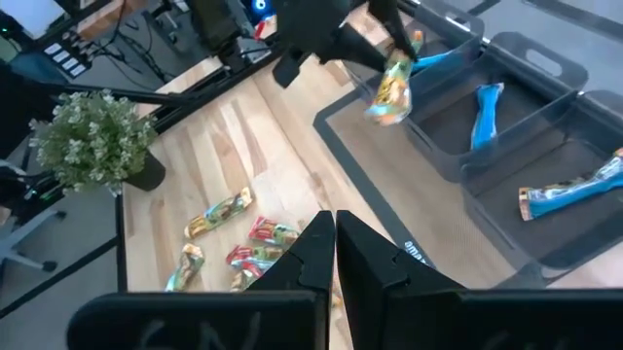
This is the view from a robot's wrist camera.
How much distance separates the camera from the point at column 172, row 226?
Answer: roughly 59 cm
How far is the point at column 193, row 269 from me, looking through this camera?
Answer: roughly 50 cm
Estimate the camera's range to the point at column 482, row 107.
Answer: roughly 45 cm
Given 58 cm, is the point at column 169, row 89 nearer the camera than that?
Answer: nope
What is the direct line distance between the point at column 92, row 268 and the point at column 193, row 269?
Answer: roughly 170 cm
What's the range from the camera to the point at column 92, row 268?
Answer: roughly 179 cm
